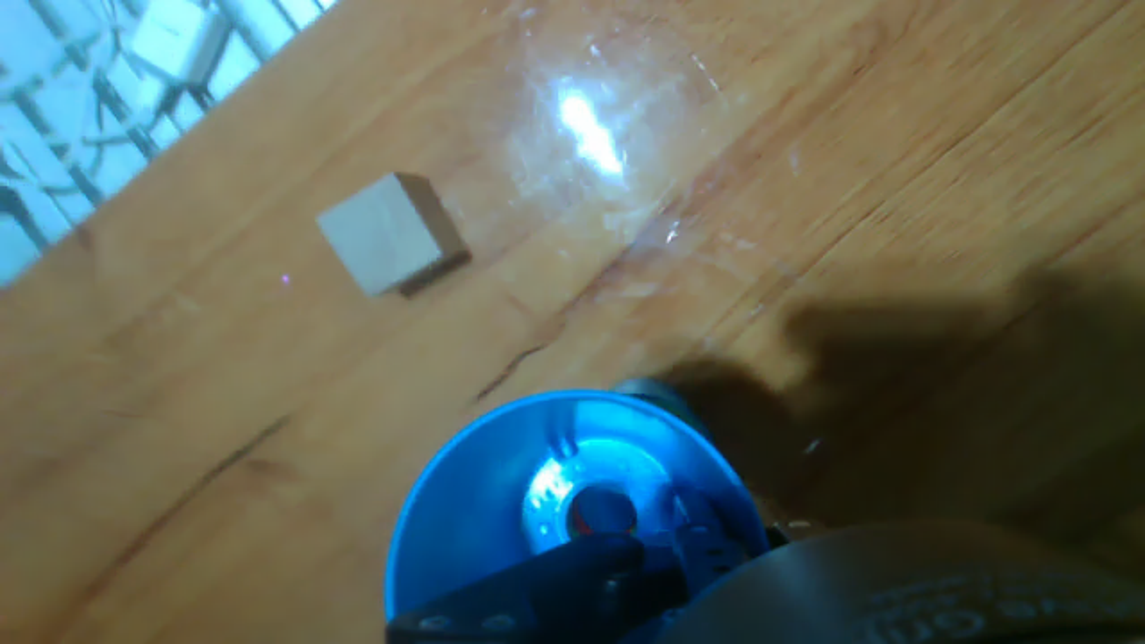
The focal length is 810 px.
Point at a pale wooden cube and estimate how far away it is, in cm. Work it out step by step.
Position in the image: (387, 229)
Opposite edges: (345, 266), (441, 208)
Span in the image = √((441 - 345)² + (266 - 208)²) = 112 px
True span ≈ 6.0 cm
Depth = focal length · true span / span in the image = 810 · 6.0 / 112 = 43.4 cm
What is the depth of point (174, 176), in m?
0.470
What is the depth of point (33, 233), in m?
0.484
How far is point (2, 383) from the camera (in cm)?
49.7
